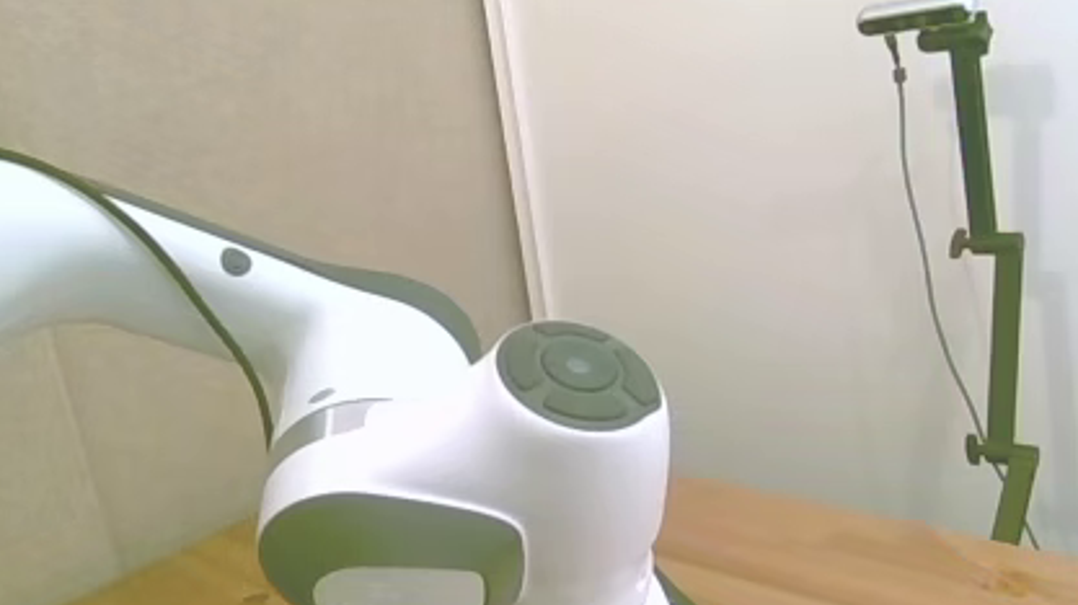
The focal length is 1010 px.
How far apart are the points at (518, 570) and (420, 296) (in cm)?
15.0
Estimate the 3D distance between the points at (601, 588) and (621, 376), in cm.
10.4
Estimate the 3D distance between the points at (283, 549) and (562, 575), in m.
0.117
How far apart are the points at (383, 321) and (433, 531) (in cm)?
11.8
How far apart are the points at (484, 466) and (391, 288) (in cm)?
13.2
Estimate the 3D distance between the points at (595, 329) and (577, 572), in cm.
10.5
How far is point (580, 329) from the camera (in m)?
0.433
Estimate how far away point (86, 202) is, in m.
0.415
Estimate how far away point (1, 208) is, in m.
0.370
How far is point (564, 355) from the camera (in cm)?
41.6
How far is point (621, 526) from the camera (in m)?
0.426
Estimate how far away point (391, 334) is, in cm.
47.0
